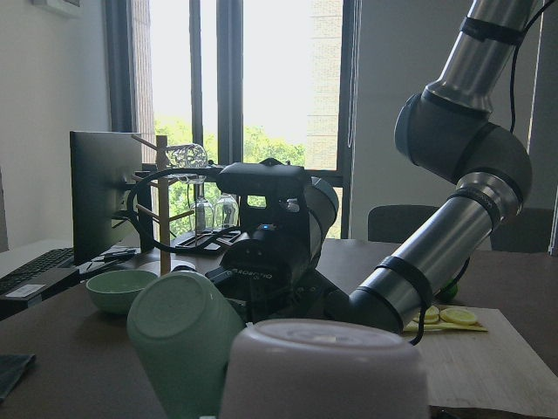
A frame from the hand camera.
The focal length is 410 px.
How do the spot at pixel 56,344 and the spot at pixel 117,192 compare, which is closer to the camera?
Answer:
spot at pixel 56,344
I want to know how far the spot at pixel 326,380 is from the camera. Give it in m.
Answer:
0.090
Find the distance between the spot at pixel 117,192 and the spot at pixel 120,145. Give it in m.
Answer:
0.144
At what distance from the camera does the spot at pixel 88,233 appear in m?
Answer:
1.009
